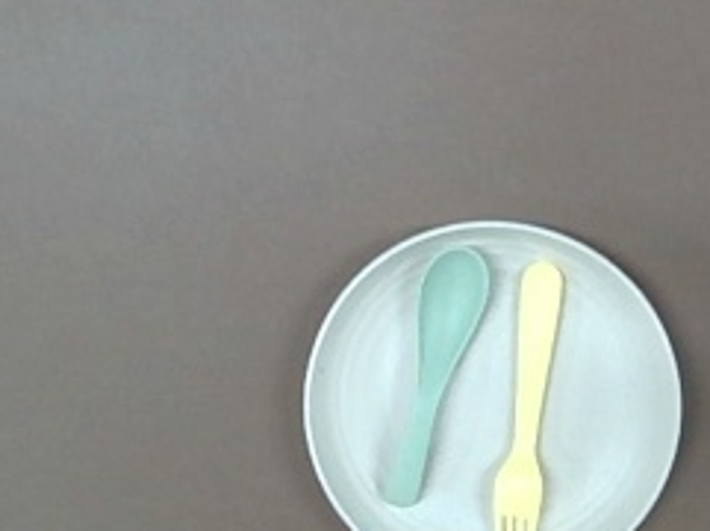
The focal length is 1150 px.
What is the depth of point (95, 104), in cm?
62.0
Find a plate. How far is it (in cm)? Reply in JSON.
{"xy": [614, 399], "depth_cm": 62.2}
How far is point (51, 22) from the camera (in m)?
0.617
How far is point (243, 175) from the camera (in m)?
0.621
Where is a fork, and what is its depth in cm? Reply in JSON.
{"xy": [543, 284], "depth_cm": 61.1}
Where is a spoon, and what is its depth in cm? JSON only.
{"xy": [458, 281], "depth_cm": 60.7}
